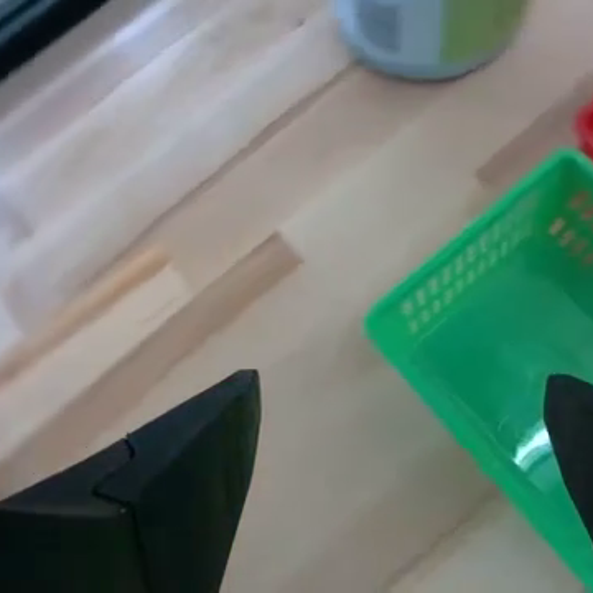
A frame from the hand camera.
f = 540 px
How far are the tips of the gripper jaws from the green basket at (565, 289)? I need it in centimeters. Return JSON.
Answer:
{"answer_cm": 17.5}
